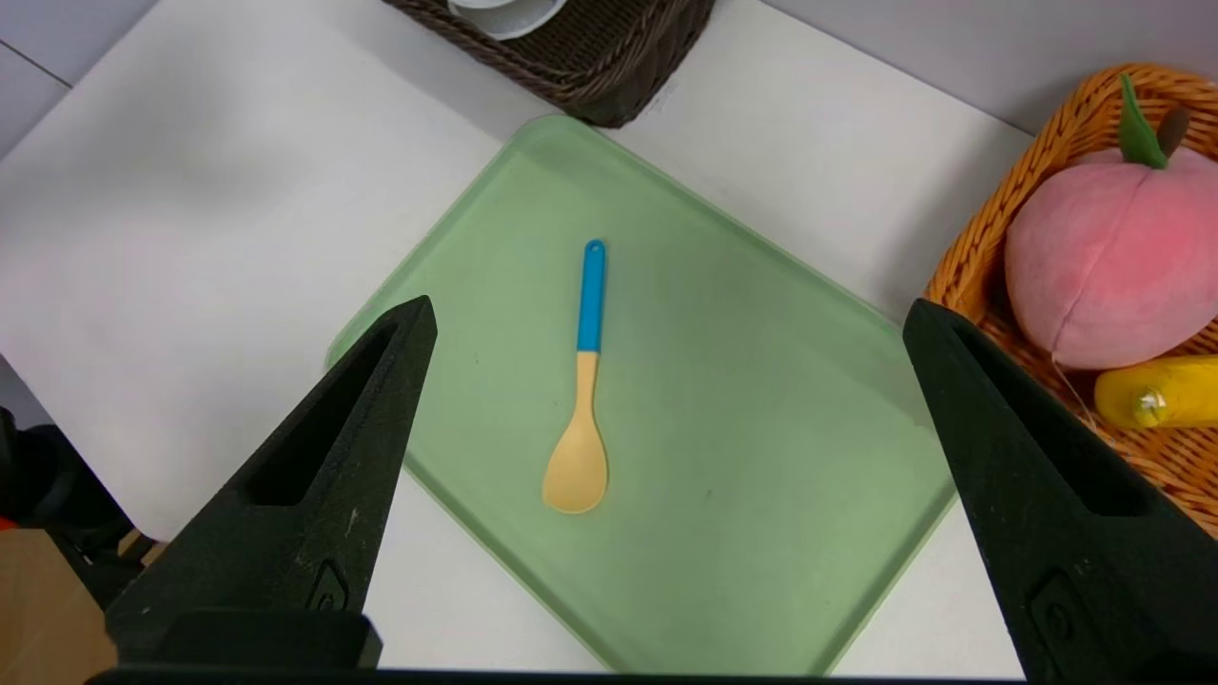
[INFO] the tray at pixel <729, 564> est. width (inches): 10.7
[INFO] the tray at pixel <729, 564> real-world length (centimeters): 38.5
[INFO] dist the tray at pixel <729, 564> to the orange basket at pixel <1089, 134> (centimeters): 30.5
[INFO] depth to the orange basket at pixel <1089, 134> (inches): 12.7
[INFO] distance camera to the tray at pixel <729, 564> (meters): 0.365
